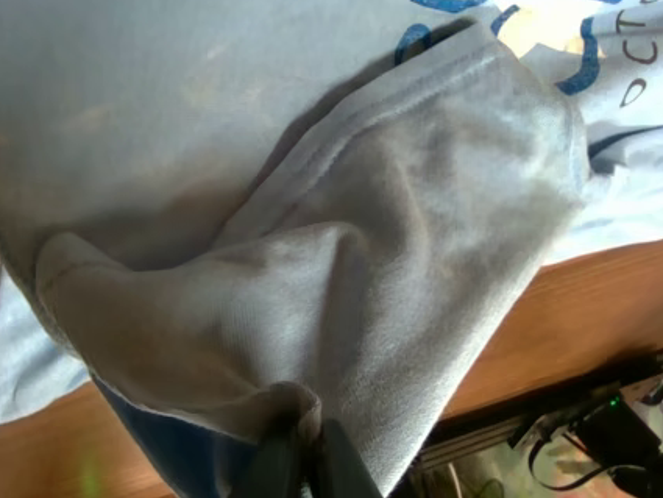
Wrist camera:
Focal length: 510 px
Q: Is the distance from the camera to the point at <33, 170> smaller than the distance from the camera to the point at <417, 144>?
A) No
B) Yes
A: B)
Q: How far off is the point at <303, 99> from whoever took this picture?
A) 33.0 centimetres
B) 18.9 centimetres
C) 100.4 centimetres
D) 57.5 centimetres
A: B)
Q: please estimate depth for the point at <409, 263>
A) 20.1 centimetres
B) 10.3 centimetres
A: A)
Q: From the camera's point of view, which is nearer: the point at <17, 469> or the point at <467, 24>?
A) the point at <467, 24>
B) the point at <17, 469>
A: A)
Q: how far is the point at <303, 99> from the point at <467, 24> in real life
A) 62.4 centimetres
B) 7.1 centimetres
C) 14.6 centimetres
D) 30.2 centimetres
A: B)
